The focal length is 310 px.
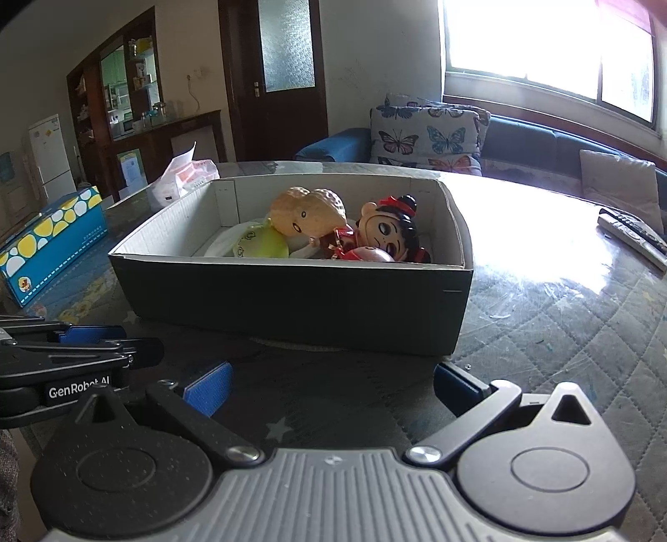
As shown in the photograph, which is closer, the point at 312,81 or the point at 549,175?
the point at 549,175

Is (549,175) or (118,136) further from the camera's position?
(118,136)

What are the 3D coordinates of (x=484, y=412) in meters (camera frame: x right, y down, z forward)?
(0.041, 0.032, 0.071)

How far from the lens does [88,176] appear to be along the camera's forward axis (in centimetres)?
325.5

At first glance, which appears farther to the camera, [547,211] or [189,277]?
[547,211]

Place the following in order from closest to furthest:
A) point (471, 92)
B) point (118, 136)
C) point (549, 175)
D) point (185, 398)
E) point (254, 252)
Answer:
1. point (185, 398)
2. point (254, 252)
3. point (549, 175)
4. point (471, 92)
5. point (118, 136)

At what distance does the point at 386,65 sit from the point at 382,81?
4.53 inches

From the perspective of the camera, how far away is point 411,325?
0.606 ft

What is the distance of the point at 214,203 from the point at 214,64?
2.40 meters

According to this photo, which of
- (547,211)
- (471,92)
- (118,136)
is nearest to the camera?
(547,211)

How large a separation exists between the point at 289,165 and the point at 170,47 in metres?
2.61

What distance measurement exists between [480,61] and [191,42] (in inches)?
92.53

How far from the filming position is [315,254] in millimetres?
262

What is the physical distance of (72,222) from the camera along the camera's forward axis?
0.35 m

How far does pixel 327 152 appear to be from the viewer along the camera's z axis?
1.24 meters

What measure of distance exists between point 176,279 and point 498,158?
1791 mm

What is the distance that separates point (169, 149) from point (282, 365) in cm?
290.1

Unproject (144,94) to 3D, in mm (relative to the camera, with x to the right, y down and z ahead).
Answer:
(-1954, -2054, 2314)

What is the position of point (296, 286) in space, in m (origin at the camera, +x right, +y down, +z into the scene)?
(-0.021, -0.003, 0.181)

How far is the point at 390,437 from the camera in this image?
156 mm

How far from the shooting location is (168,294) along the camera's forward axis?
0.698ft

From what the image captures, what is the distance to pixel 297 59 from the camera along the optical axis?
1.94 m

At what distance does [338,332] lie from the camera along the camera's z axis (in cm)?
19.9
